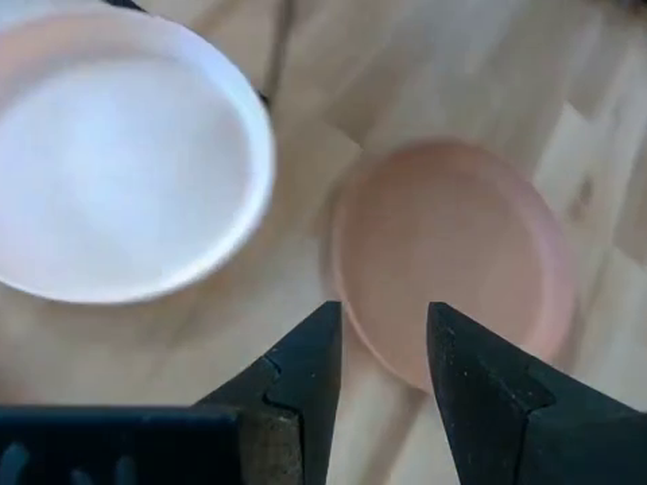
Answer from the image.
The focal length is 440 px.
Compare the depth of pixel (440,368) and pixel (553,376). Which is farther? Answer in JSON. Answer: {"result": "pixel (440,368)"}
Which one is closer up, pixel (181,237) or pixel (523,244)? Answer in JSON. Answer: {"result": "pixel (181,237)"}
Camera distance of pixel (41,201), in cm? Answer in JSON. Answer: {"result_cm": 26.2}
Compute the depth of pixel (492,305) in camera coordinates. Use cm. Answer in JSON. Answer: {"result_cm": 31.8}
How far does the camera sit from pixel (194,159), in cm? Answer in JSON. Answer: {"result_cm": 29.1}
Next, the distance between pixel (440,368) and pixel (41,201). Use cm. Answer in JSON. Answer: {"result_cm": 25.9}
